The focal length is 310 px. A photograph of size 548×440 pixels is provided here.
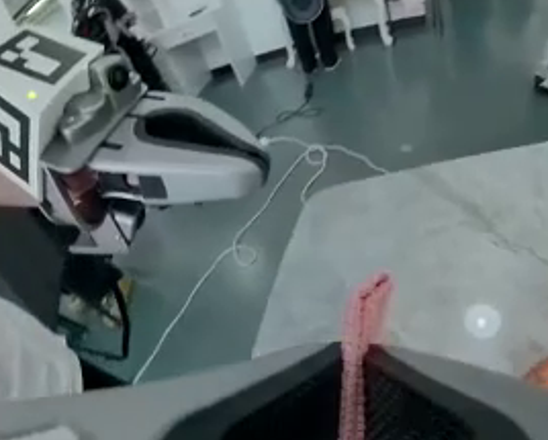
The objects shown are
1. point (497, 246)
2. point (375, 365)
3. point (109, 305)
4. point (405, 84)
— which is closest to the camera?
point (375, 365)

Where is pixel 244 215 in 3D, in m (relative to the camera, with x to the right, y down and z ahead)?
(-0.156, -0.021, 1.652)

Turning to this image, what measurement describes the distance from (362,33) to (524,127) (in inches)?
78.42

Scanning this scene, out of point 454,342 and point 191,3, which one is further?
point 191,3

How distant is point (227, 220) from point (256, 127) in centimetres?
85.5

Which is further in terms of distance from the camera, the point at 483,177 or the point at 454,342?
the point at 483,177

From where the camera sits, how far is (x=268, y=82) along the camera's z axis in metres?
2.705

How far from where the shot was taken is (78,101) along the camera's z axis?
183mm

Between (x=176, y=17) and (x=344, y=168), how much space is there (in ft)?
8.836

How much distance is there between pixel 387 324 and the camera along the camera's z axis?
229 mm

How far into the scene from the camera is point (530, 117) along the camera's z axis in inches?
46.80

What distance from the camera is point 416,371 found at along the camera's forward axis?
8.3cm

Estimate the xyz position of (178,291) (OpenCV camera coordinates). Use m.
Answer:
(-0.459, 0.340, 1.510)

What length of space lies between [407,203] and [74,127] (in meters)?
0.286

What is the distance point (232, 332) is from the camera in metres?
1.249

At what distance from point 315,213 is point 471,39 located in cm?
266.5

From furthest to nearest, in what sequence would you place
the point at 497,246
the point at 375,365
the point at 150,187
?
1. the point at 497,246
2. the point at 150,187
3. the point at 375,365

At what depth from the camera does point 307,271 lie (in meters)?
0.299

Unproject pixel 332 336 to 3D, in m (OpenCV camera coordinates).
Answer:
(0.044, 0.096, 0.245)

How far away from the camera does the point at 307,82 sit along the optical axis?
2402mm

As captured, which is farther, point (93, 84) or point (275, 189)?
point (275, 189)

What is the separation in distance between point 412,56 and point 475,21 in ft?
3.122

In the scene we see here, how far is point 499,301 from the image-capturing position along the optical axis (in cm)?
19.4
